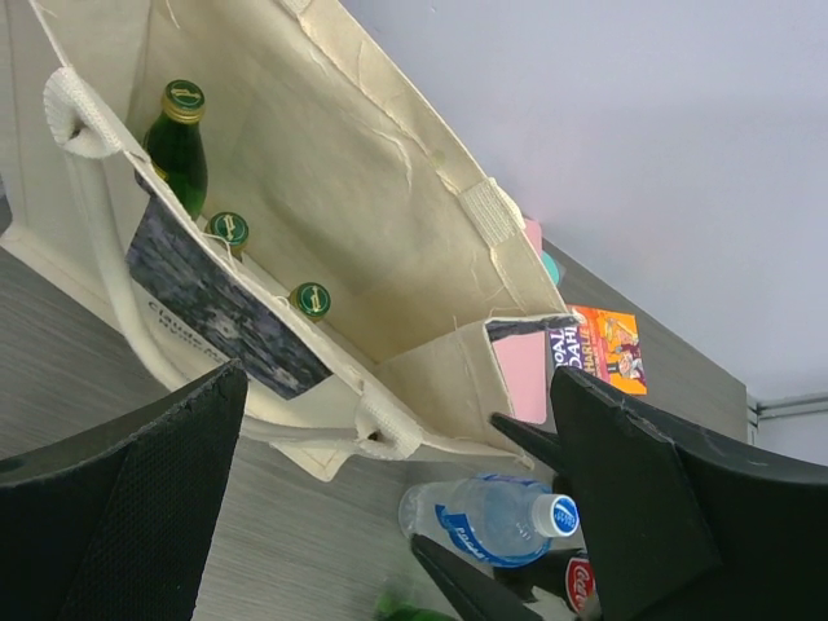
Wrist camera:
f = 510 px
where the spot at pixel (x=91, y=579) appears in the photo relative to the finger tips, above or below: Below.
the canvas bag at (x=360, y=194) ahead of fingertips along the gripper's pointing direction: 24 cm.
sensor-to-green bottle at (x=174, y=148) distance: 38 cm.
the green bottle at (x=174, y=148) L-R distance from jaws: Left: 18 cm.
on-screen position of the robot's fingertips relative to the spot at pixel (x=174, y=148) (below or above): Below.
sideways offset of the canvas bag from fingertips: Left: 4 cm.
